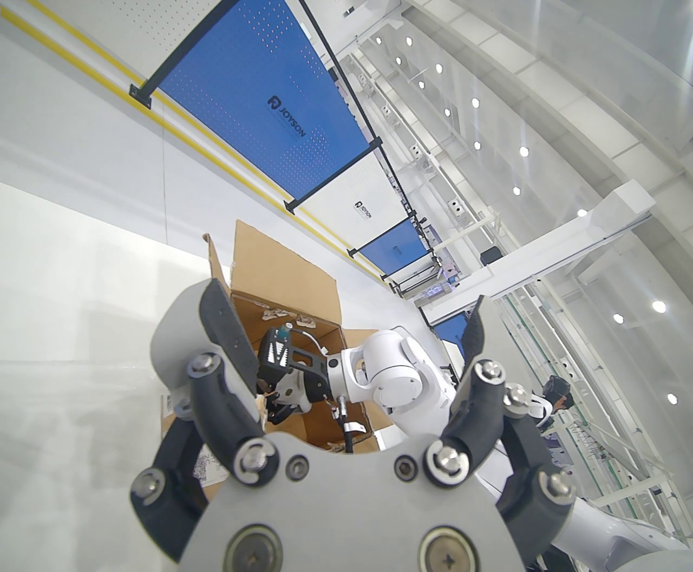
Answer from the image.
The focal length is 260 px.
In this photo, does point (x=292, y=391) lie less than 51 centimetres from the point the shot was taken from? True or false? True.
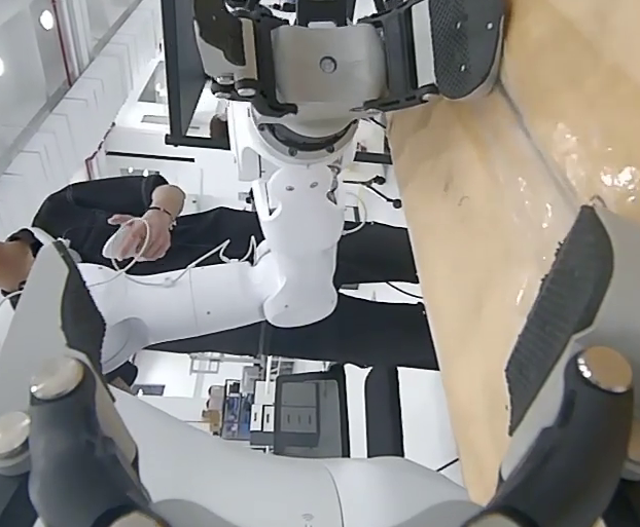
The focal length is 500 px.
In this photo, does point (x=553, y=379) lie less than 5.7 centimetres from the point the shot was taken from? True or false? False.
